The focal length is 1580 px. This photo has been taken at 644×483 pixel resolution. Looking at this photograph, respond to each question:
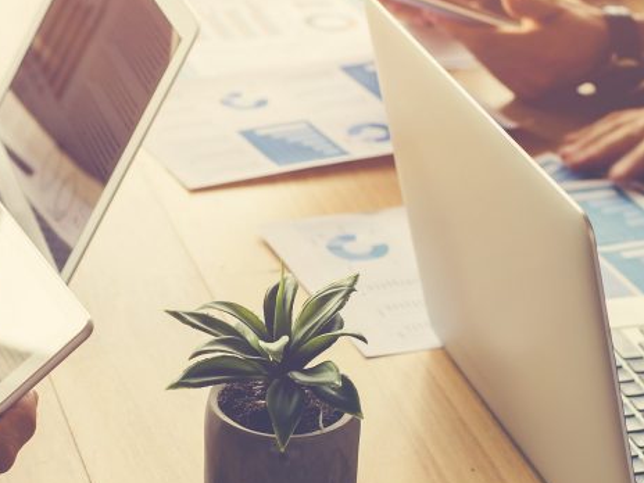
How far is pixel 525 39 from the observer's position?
5.34ft

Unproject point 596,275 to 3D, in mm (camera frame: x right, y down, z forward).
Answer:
(147, 18, 864)

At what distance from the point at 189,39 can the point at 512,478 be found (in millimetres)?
374

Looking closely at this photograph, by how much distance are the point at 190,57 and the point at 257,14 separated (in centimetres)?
13

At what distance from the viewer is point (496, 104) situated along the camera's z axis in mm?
1626

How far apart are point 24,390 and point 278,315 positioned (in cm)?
15

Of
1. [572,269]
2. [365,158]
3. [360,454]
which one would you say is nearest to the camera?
[572,269]

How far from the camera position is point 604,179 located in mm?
1501

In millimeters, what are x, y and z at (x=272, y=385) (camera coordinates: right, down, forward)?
(-28, 81, 884)

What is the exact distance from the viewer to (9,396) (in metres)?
0.88

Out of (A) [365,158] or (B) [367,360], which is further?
(A) [365,158]

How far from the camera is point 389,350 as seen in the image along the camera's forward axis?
1189 mm

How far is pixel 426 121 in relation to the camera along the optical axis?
1.08 metres

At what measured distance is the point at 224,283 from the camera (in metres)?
1.27

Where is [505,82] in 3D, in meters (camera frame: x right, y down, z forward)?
(0.19, -0.16, 1.64)

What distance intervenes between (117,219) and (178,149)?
0.49ft

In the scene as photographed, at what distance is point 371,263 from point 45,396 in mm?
318

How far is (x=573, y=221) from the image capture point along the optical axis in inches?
34.3

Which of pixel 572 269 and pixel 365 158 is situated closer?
pixel 572 269

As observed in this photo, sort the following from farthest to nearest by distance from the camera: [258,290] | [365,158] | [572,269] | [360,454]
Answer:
1. [365,158]
2. [258,290]
3. [360,454]
4. [572,269]

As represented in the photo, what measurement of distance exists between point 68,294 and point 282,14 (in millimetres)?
946

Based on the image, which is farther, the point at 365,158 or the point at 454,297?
the point at 365,158

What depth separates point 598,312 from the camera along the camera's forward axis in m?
0.87
